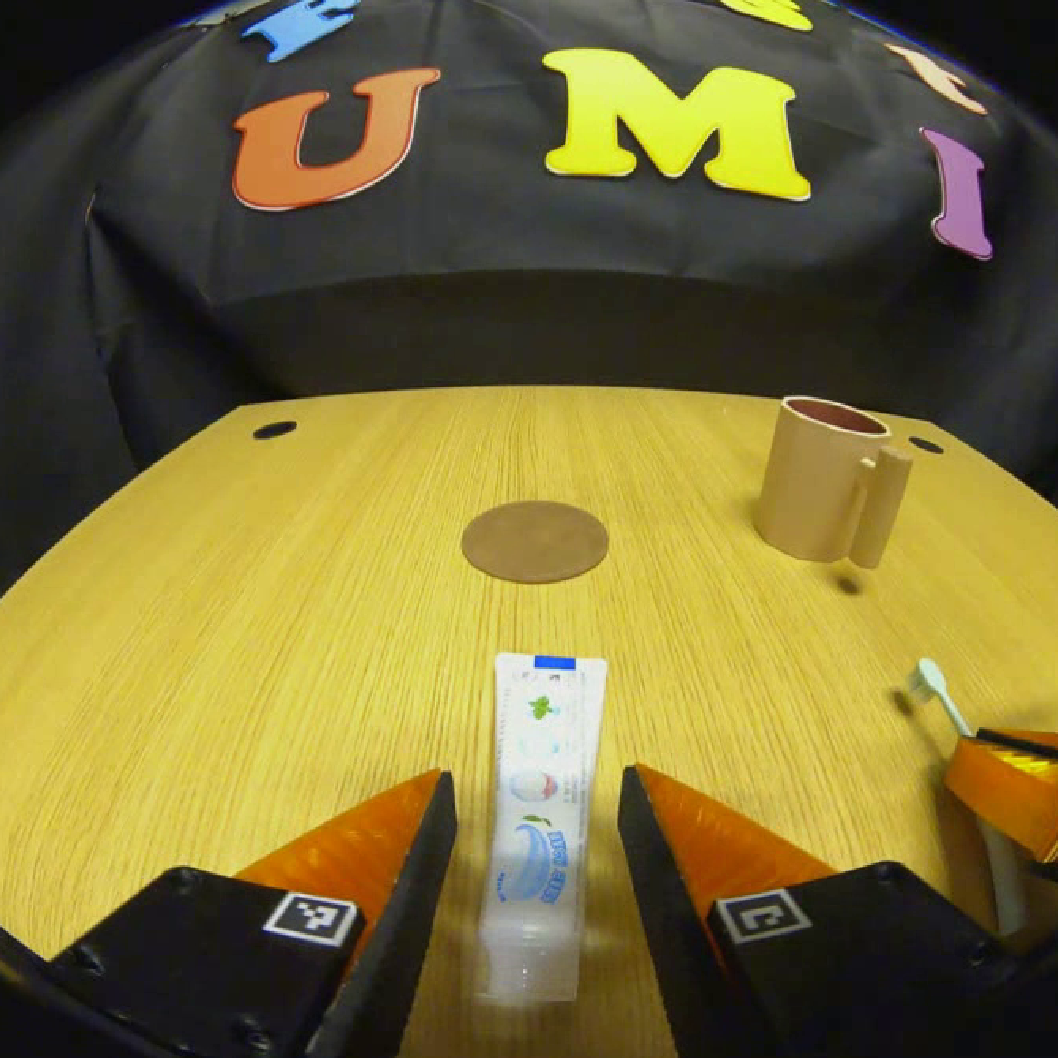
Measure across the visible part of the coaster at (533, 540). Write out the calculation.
Real span ~ 8.7 cm
Edges: (462, 542), (608, 542)
Apparent span = 608 - 462 = 146 px
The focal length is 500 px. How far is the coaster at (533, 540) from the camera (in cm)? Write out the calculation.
Depth = focal length * real span / apparent span = 500 * 8.7 / 146 = 29.8 cm
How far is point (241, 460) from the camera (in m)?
0.424
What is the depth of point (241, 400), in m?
0.574
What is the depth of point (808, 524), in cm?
27.8
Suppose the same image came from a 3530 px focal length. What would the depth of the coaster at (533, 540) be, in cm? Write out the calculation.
Depth = focal length * real span / apparent span = 3530 * 8.7 / 146 = 210.3 cm
